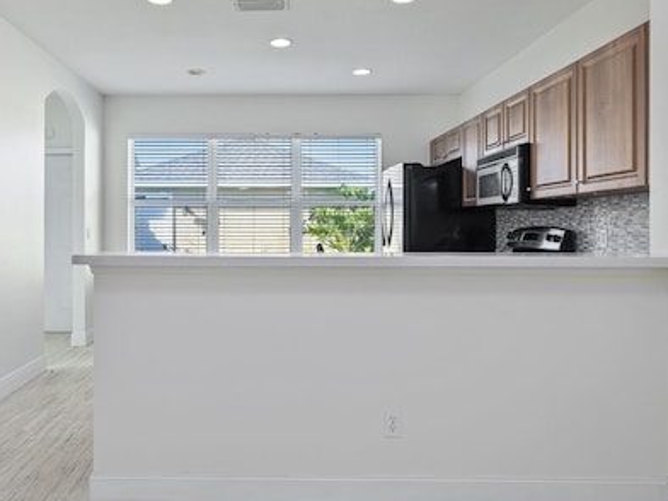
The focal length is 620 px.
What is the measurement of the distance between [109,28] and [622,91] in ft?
10.2

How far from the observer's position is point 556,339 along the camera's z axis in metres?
2.56

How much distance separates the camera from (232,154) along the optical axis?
6.40 meters

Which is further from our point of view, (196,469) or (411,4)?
(411,4)

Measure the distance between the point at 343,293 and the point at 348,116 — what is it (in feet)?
14.0

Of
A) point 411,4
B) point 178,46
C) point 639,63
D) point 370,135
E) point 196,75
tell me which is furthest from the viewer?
point 370,135

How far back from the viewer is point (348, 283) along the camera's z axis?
8.12 ft

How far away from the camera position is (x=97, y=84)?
5658 millimetres

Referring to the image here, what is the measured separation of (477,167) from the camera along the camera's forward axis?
4809 millimetres

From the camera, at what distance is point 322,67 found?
17.1 ft

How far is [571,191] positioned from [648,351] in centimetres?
112

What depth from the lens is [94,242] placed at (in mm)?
5941

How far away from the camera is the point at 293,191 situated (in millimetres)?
6504

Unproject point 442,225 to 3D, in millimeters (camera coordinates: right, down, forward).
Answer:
(877, -209, 5224)

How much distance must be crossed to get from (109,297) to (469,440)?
60.3 inches

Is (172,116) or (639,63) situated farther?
(172,116)

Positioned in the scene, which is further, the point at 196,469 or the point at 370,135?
the point at 370,135

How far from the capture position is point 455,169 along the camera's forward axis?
17.5ft

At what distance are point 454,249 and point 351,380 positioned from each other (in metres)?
3.10

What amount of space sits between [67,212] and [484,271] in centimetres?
529

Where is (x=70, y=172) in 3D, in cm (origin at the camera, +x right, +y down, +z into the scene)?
(-284, -83, 639)

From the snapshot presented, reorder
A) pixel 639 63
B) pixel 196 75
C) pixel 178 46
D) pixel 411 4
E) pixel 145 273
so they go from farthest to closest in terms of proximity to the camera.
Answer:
pixel 196 75, pixel 178 46, pixel 411 4, pixel 639 63, pixel 145 273

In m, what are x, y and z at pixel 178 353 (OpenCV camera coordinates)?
(-0.62, 0.41, 2.43)
